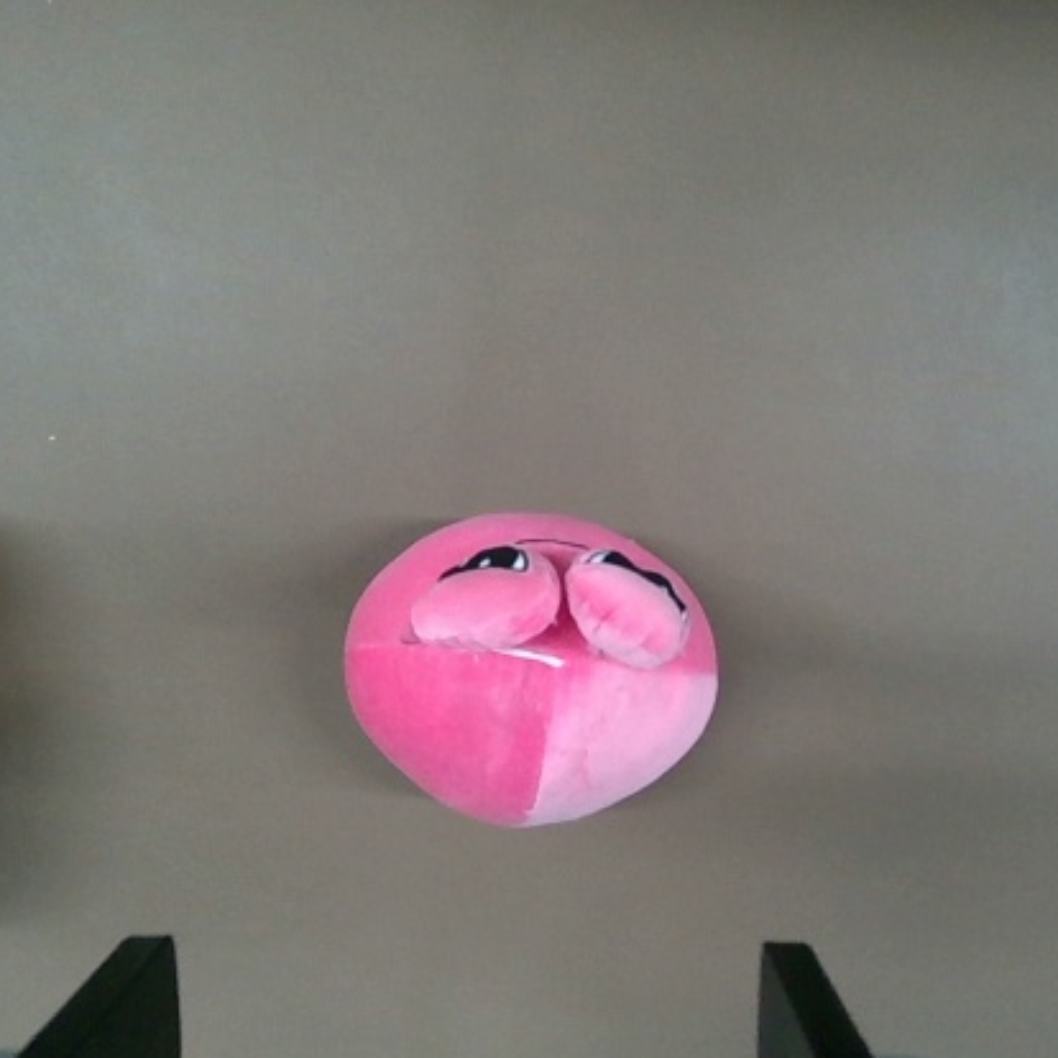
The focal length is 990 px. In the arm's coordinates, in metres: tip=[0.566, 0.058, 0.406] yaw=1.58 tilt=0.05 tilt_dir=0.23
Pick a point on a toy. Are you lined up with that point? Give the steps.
Toy: pixel (530, 660)
Spot straight below the gripper: (506, 643)
Gap right in the image ≈ 0.010 m
Gap up in the image ≈ -0.008 m
Image right, in the arm's axes = (cos(yaw), sin(yaw)) = (cos(1.58), sin(1.58)) = (-0.009, 1.000)
Image up, in the arm's axes = (-sin(yaw), cos(yaw)) = (-1.000, -0.009)
Move = gap right · image right + gap up · image up = 0.010 · (-0.009, 1.000) + (-0.008) · (-1.000, -0.009) = (0.008, 0.010) m
Goal = tip + move = (0.566, 0.058) + (0.008, 0.010) = (0.574, 0.068) m
Length of the move = √(0.008² + 0.010²) = 0.013 m
Lined up (within 0.02 m)? 0.013 < 0.02, so yes
